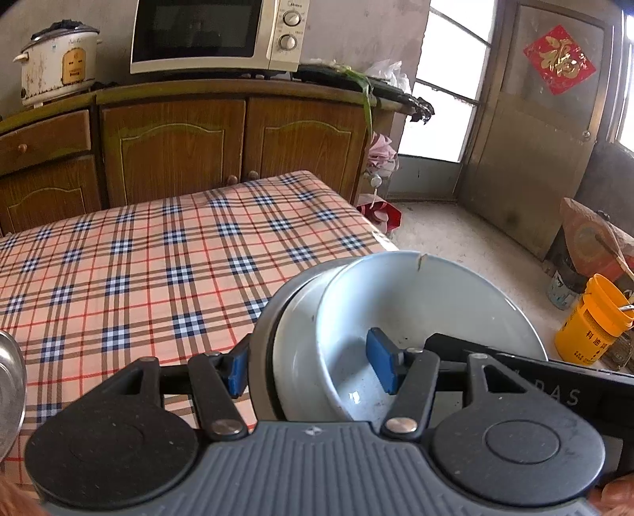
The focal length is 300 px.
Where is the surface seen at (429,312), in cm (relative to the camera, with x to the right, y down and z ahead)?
(6.7, 2.4, 16.5)

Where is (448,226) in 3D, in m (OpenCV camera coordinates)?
(0.836, -0.281, 1.723)

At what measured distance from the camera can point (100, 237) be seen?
42.6 cm

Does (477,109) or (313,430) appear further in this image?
(477,109)

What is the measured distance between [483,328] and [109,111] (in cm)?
77.1

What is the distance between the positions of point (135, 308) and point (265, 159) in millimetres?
540

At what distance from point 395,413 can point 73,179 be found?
2.699 ft

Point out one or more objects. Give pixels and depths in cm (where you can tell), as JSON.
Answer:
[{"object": "tabletop", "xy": [138, 254], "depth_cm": 41.7}, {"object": "blown-out window", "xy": [444, 99]}]

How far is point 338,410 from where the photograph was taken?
87mm

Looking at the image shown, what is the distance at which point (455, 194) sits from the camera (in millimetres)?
2112

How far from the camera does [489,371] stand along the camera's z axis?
0.263 ft

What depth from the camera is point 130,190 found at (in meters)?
0.623

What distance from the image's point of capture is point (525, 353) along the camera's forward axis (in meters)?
0.126

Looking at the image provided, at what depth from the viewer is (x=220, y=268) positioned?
427mm

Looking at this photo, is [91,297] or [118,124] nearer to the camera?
[91,297]

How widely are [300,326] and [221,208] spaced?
49.9cm

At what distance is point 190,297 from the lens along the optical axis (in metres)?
0.372

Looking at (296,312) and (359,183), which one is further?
(359,183)
